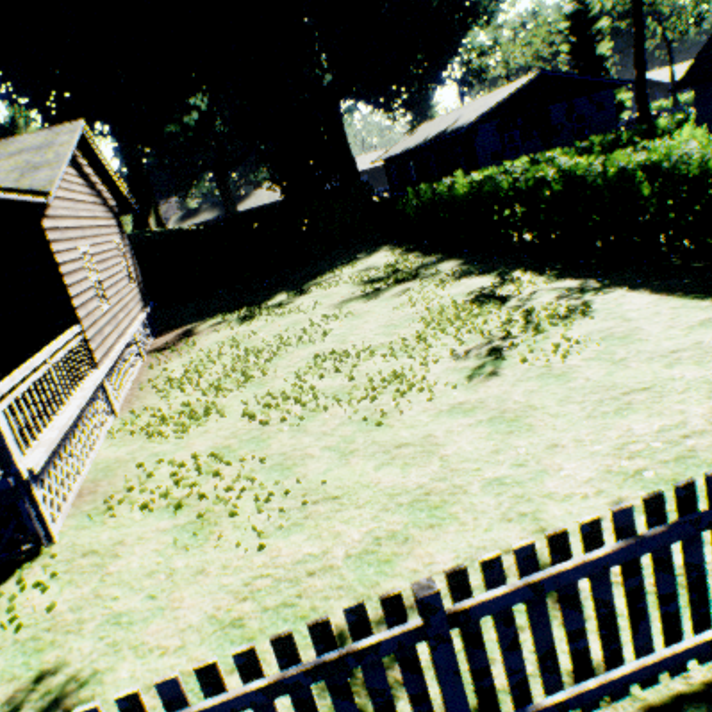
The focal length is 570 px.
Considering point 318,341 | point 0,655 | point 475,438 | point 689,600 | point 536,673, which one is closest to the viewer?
point 689,600

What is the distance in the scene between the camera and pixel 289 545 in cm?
588

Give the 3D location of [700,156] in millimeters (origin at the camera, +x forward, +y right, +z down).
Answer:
(10379, 6029, -3529)

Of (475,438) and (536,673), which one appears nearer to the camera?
(536,673)

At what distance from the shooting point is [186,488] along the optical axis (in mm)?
7723

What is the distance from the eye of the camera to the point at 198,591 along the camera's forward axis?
217 inches

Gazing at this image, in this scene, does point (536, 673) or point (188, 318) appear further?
point (188, 318)

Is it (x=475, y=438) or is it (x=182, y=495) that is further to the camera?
(x=182, y=495)

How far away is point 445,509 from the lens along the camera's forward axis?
19.1 feet

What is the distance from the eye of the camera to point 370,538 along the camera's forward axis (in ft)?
18.6

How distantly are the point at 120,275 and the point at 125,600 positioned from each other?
12.9 meters

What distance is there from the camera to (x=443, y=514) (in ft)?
18.9

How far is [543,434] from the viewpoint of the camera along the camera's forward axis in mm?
6779

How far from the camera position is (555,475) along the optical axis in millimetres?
5940

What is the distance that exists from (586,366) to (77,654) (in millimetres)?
7045

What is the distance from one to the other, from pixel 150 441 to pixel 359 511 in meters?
5.06

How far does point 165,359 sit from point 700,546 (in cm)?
1451

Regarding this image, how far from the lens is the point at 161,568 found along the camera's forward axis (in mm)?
6034

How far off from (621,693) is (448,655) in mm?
1247

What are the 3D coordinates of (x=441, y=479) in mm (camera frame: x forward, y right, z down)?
(6388, 916, 1351)

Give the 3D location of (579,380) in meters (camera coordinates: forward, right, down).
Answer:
(7.90, 2.97, 0.33)

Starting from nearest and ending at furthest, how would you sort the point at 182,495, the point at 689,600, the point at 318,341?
1. the point at 689,600
2. the point at 182,495
3. the point at 318,341

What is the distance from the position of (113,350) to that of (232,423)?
5090 millimetres
